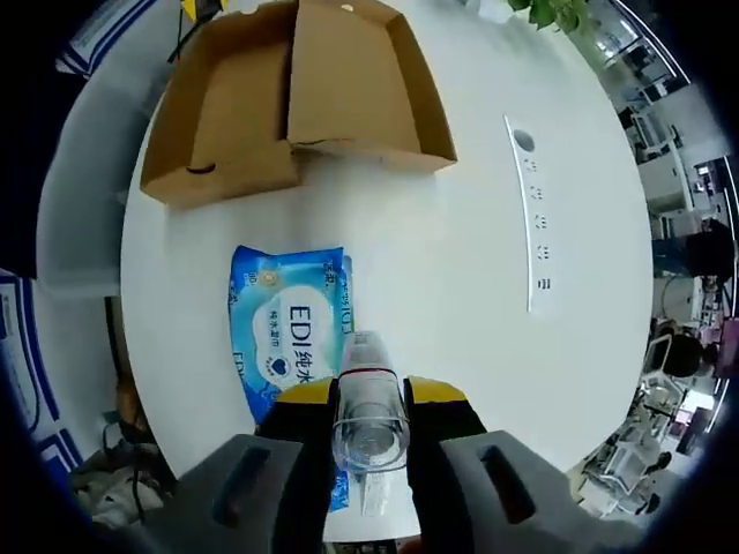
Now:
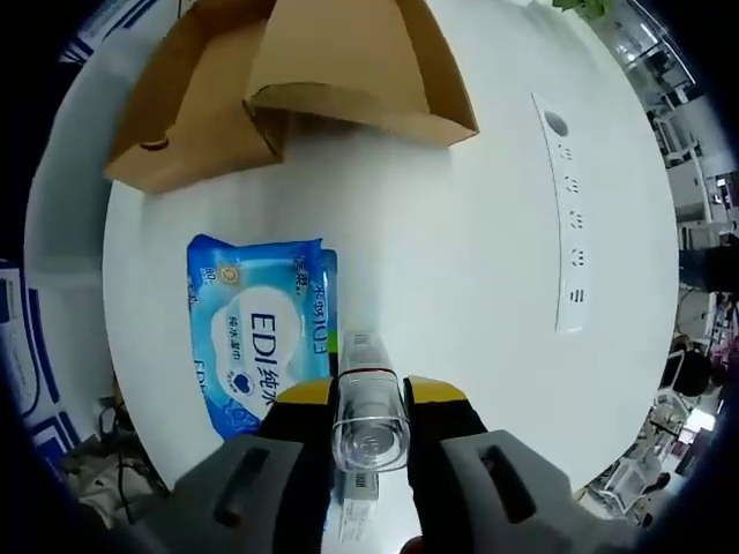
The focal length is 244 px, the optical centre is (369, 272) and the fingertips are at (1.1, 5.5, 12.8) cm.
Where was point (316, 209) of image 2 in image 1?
[331, 223]
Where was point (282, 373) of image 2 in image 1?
[315, 353]
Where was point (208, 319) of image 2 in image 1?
[249, 315]
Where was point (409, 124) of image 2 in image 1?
[403, 157]
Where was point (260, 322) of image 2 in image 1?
[297, 313]
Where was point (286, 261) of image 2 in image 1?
[318, 265]
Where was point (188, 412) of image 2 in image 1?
[222, 402]
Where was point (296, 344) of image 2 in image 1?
[327, 328]
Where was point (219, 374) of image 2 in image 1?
[259, 361]
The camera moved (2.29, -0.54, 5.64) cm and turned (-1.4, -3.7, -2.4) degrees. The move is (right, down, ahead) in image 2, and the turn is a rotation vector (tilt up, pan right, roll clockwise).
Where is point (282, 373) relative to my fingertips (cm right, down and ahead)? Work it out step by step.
In image 1: (315, 353)
Lens distortion: too large to triangulate
Estimated depth ≈ 15.1 cm
Right of the camera ≈ -6.1 cm
Down from the camera ≈ 7.0 cm
Offset = (right, down, depth) − fingertips = (-6.1, 7.0, 15.1) − (1.1, 5.5, 12.8) = (-7.2, 1.5, 2.3) cm
Would closing now pinch that exact spot? no
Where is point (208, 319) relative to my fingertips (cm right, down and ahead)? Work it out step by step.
In image 1: (249, 315)
Lens distortion: too large to triangulate
Estimated depth ≈ 15.0 cm
Right of the camera ≈ -12.0 cm
Down from the camera ≈ 3.5 cm
Offset = (right, down, depth) − fingertips = (-12.0, 3.5, 15.0) − (1.1, 5.5, 12.8) = (-13.1, -2.0, 2.2) cm
Would closing now pinch that exact spot? no
